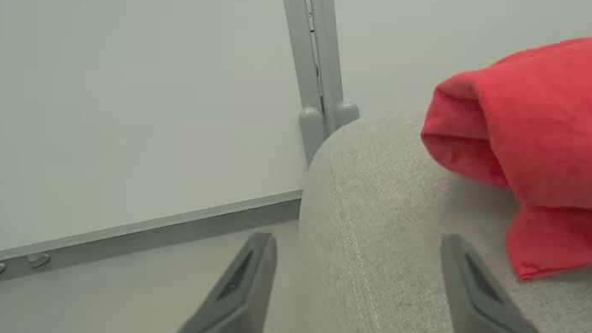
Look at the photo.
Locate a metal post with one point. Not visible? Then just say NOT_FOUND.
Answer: (323, 19)
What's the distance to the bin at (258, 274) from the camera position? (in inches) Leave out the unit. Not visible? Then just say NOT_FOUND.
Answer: NOT_FOUND
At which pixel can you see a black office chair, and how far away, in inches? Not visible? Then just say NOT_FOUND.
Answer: NOT_FOUND
